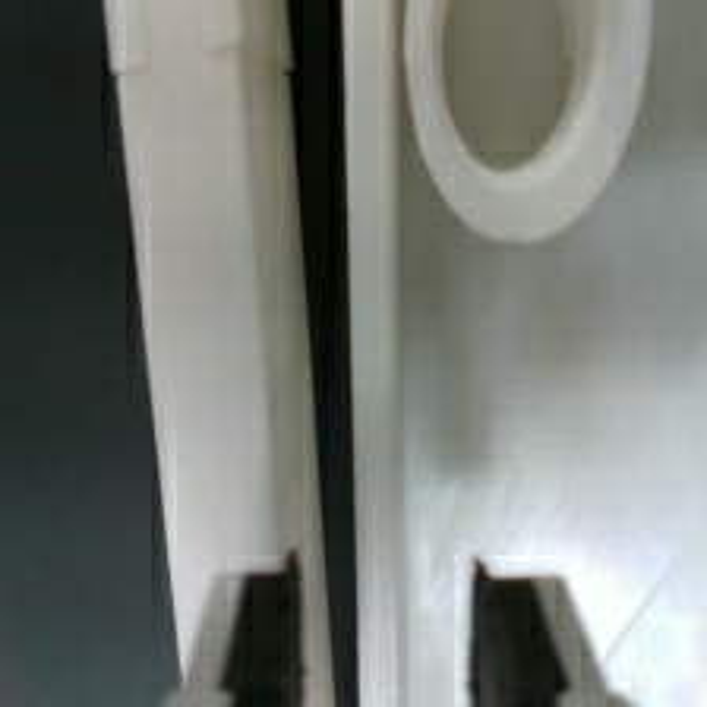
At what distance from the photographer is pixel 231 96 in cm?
7.9

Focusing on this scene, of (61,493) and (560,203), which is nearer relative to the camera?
(560,203)

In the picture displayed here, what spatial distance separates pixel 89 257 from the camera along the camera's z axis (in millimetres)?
114

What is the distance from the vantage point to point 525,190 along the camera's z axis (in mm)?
74

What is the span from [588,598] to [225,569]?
74mm

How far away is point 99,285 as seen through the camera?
114mm

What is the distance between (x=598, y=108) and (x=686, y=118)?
1.36 inches

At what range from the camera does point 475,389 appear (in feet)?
0.34

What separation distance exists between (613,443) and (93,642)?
4.94 inches

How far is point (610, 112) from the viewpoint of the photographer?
0.07 meters

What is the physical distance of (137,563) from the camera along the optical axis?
122 millimetres

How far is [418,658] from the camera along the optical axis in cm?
11.3

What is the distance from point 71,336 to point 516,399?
0.331 ft

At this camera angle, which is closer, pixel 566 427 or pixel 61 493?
pixel 566 427

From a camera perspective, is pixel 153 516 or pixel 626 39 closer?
pixel 626 39

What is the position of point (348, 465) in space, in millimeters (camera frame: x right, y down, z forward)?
(-2, 14, 108)

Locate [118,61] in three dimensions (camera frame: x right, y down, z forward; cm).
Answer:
(-3.8, -2.6, 8.0)

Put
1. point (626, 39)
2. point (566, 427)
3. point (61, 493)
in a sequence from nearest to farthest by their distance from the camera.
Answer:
point (626, 39) < point (566, 427) < point (61, 493)

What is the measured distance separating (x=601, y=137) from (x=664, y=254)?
0.115ft

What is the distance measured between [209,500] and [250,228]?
2.8 cm

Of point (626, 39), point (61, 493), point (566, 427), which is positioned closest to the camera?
point (626, 39)

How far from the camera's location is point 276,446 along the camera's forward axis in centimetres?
8.8

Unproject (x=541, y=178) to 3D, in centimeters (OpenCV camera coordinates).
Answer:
(2.7, -1.4, 7.3)
